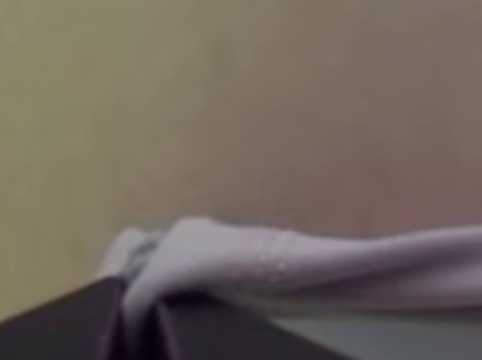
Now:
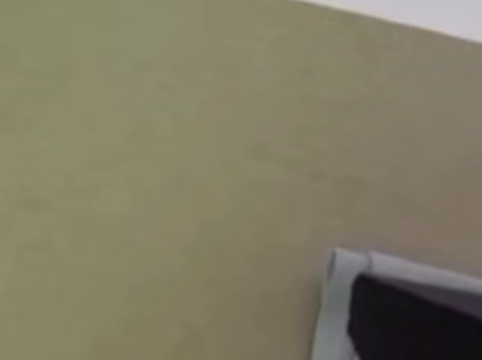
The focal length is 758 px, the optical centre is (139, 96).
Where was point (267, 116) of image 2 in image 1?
[154, 150]
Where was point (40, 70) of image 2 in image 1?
out of view
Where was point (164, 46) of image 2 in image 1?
out of view
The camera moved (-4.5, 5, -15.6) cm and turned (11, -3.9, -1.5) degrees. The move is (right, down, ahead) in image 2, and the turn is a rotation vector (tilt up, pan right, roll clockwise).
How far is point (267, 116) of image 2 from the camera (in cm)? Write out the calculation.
Same point in image 1: (154, 150)
Lens distortion: small
Corrected for the turn = (154, 150) rotated by (-11, 3.9, 1.5) degrees = (204, 302)
Parallax in y = 302 - 116 = 186 px
Pixels from centre = 302 - 96 = 206 px
Depth = (focal length * move down - pixels from centre * move ahead) / parallax = (758 * 5 - 206 * (-15.6)) / 186 = (3790 - (-3213.6)) / 186 = 7003.6 / 186 = 37.7 cm
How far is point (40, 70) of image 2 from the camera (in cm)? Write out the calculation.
Same point in image 1: out of view, so can't triangulate
Depth ~ 38.1 cm
